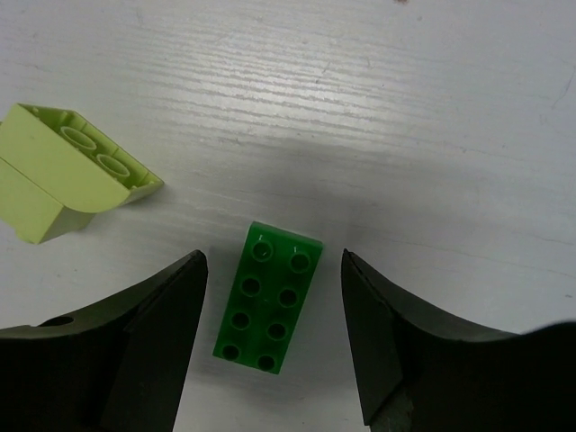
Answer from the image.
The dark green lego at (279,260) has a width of 3.1 cm.
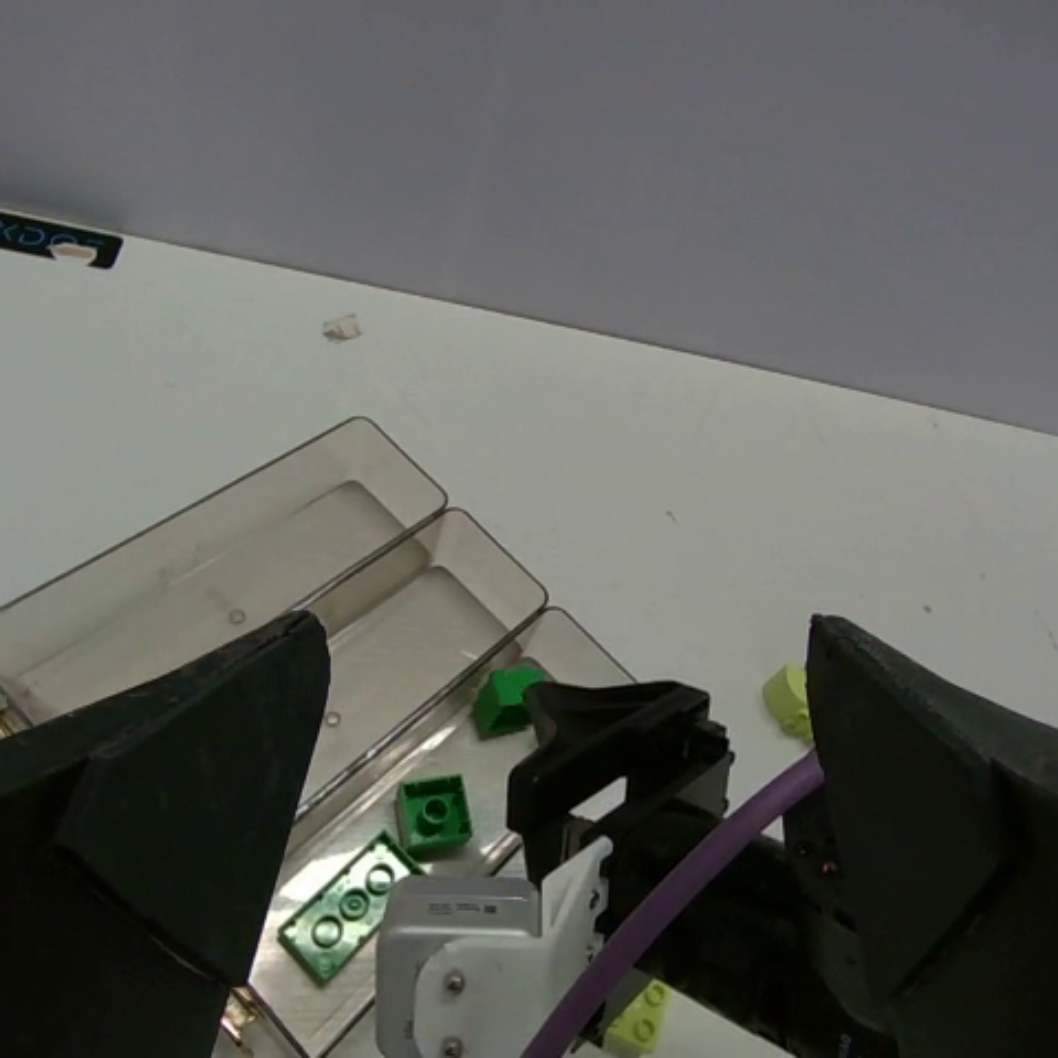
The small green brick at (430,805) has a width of 3.3 cm.
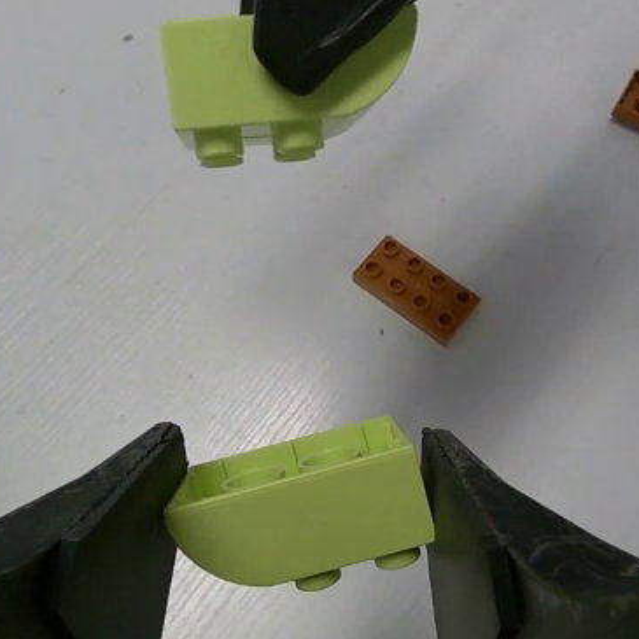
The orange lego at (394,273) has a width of 3.2 cm.
